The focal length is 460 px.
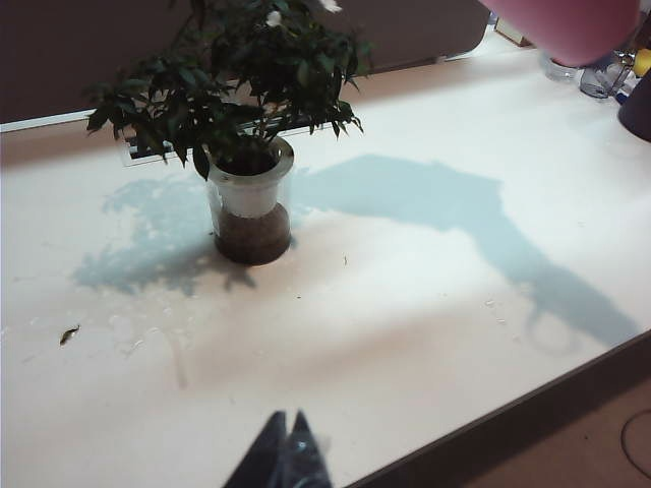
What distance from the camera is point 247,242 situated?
23.06 inches

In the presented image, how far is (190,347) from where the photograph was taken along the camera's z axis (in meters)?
0.517

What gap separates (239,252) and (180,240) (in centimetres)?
9.3

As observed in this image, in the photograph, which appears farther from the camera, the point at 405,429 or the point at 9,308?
the point at 9,308

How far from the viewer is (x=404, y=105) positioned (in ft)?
3.038

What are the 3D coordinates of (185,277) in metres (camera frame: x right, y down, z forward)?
(-0.188, 0.040, 0.585)

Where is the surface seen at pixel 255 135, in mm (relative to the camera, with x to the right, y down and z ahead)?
(-88, -123, 517)

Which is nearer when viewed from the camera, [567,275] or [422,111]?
[567,275]

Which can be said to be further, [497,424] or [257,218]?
[497,424]

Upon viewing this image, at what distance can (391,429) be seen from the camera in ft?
1.540

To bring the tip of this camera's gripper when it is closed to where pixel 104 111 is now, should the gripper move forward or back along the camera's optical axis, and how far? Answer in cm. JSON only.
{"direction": "forward", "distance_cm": 28.0}

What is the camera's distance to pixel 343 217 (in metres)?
0.683

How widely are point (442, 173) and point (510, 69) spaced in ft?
1.552

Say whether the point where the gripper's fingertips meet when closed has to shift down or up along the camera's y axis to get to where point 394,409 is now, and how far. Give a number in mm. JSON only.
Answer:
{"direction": "down", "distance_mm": 134}

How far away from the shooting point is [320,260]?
2.033ft

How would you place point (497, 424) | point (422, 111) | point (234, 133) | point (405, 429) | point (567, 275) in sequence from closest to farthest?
point (234, 133), point (405, 429), point (567, 275), point (422, 111), point (497, 424)

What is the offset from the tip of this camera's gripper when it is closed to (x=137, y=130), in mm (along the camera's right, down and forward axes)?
(-157, -135, 297)

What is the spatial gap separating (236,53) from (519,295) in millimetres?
447

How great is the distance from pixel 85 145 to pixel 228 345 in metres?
0.460

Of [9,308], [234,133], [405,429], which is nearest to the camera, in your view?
[234,133]

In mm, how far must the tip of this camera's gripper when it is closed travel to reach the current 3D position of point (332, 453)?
390

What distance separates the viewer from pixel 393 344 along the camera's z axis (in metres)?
0.539

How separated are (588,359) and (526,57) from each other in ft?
2.792

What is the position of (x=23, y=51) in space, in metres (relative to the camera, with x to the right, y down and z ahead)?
(-0.458, -0.286, 0.680)

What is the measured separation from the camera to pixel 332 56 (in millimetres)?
432

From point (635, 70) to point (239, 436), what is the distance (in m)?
1.071

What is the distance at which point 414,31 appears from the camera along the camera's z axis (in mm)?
960
